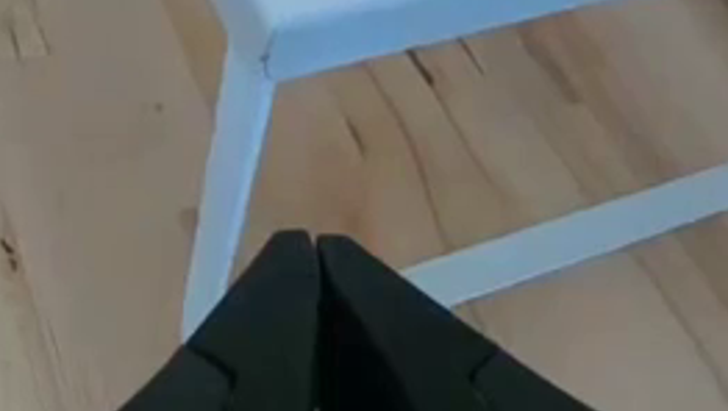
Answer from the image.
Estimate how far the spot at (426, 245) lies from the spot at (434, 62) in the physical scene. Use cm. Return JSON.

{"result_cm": 7.5}

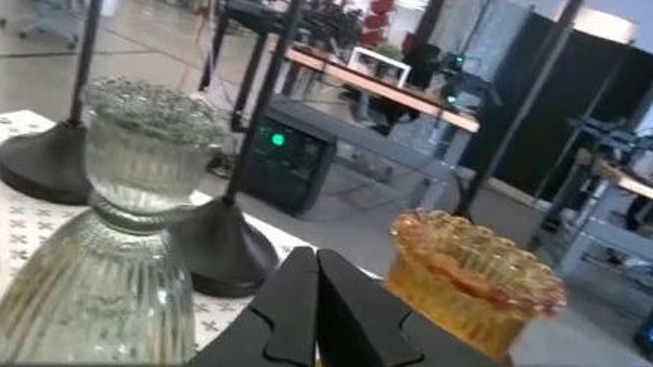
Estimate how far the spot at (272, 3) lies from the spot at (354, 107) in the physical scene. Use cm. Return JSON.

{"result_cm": 107.7}

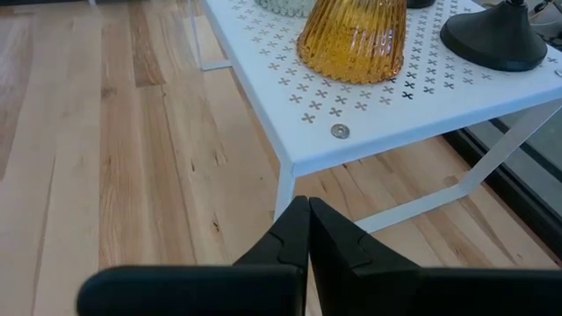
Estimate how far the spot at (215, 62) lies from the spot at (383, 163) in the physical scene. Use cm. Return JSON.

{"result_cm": 28.0}

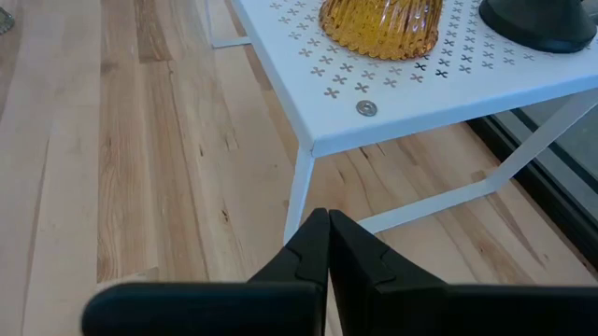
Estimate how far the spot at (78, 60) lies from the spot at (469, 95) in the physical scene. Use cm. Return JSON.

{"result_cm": 41.9}

